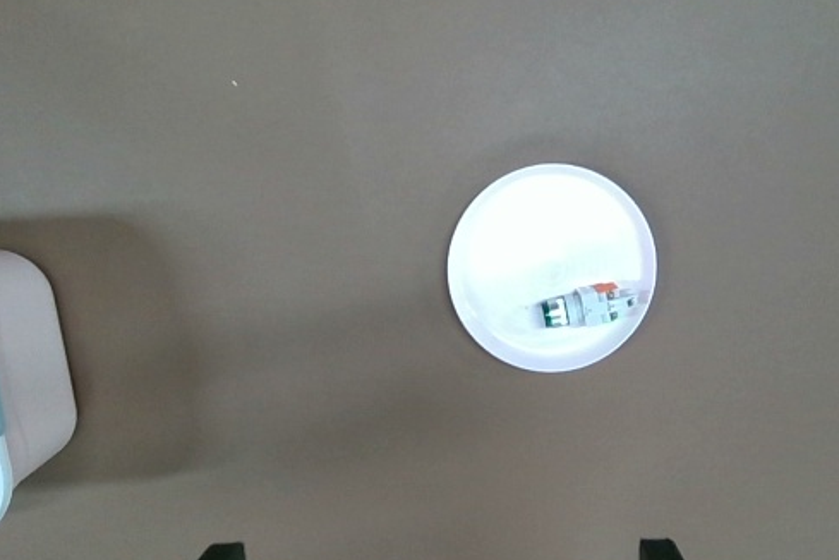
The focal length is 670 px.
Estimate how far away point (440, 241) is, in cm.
60.0
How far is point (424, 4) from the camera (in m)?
0.563
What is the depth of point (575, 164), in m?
0.589
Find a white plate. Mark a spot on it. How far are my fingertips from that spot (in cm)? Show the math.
Where the fingertips would meet: at (443, 552), depth ~ 16.4 cm
White plate: at (549, 229), depth ~ 59.4 cm
Forward = object depth - fingertip depth = 59.4 - 16.4 = 43.0 cm
Right of the fingertips ~ 6.6 cm
Down from the fingertips ~ -13.2 cm
Total distance = sqrt(forward**2 + right**2 + down**2) = sqrt(43.0**2 + 6.6**2 + (-13.2)**2) = 45.5 cm
